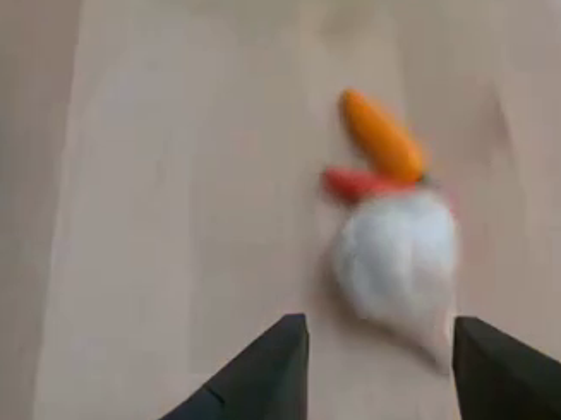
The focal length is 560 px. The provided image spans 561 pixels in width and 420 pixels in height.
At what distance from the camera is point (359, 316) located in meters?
0.199

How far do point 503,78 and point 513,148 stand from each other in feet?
0.136

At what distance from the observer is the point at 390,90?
252 millimetres

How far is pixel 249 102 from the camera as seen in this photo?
0.781 ft

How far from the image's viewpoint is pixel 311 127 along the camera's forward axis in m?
0.236

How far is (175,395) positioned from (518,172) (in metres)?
0.170

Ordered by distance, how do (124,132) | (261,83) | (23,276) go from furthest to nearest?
(261,83) > (124,132) > (23,276)

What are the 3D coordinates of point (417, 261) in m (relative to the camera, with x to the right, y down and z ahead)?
(0.042, 0.016, 0.166)

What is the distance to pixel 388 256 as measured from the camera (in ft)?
0.555

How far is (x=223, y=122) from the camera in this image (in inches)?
9.11

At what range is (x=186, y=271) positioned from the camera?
199mm

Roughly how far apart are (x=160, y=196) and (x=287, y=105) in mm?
68

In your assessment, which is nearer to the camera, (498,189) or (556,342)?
(556,342)

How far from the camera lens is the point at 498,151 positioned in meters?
0.244

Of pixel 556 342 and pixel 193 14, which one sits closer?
pixel 556 342

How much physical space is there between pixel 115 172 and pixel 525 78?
0.196 meters

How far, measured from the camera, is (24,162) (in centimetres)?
21.1

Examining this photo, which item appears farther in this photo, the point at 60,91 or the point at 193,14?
the point at 193,14

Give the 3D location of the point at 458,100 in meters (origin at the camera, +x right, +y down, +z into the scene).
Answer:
(0.083, -0.051, 0.255)

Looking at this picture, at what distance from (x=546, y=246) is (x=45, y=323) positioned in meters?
0.192

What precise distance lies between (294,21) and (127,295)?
0.486ft

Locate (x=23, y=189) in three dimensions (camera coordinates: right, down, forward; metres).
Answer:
(-0.090, -0.007, 0.206)

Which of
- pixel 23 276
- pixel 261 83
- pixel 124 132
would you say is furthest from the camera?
pixel 261 83
